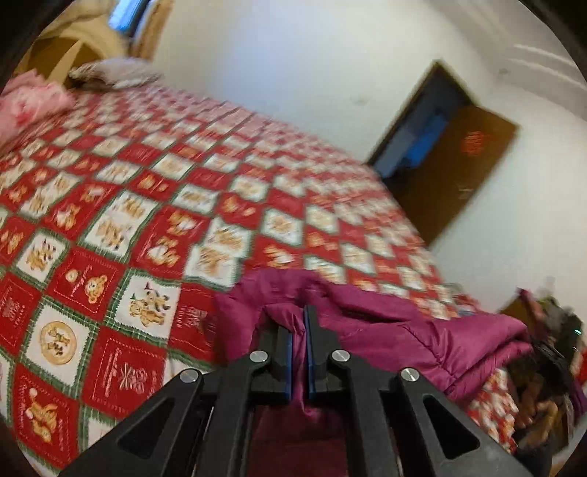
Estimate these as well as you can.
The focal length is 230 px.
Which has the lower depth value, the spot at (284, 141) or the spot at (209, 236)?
The spot at (209, 236).

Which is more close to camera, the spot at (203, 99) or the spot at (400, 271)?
The spot at (400, 271).

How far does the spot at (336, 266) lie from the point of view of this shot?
17.4 in.

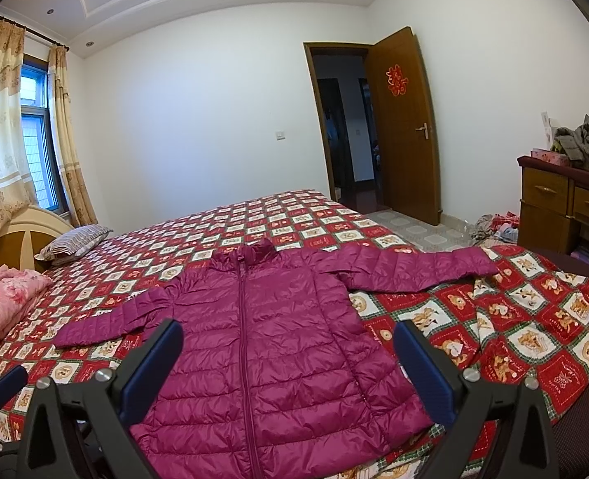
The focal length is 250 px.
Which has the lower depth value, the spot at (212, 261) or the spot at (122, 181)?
The spot at (212, 261).

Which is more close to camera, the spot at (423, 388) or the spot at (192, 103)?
The spot at (423, 388).

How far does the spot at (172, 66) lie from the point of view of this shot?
74.6 in.

